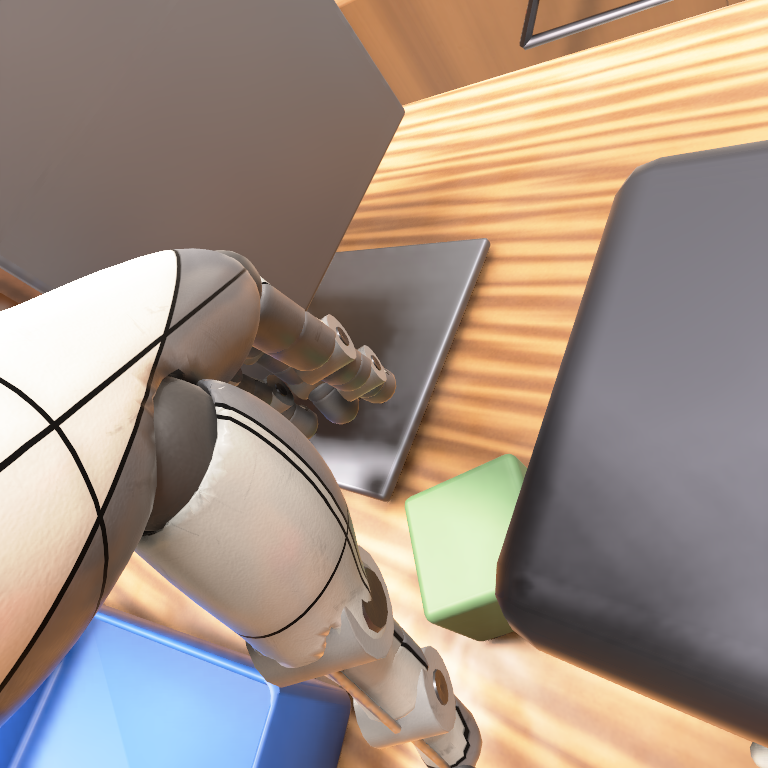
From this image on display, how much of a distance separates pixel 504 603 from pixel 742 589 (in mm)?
40

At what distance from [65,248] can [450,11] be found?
4.523 feet

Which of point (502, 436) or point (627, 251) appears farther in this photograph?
point (502, 436)

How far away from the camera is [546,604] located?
0.100 meters

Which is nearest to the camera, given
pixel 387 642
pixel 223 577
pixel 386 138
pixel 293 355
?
pixel 223 577

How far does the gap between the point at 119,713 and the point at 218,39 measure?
1.213ft

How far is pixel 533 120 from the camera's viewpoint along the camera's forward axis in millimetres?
414

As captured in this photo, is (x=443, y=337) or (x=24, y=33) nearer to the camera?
(x=24, y=33)

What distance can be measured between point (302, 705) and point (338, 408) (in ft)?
0.429

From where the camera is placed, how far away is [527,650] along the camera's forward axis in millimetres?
240

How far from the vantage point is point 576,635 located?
97 millimetres

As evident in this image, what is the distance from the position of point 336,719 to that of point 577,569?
208 millimetres

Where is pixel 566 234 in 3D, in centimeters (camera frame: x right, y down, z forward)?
(11.0, -9.0, 34.2)

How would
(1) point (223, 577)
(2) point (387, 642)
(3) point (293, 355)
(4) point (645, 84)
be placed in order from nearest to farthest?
(1) point (223, 577)
(2) point (387, 642)
(3) point (293, 355)
(4) point (645, 84)

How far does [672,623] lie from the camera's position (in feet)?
0.287

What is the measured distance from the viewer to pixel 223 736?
11.67 inches

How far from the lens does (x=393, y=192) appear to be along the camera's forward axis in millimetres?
471

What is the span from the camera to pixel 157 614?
1.246ft

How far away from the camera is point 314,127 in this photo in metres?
0.249

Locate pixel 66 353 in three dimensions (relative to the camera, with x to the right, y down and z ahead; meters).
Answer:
(-0.040, -0.004, 0.072)

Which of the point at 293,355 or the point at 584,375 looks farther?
the point at 293,355

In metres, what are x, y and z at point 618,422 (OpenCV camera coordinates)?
(0.045, 0.007, 0.108)

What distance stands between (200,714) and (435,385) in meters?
0.226
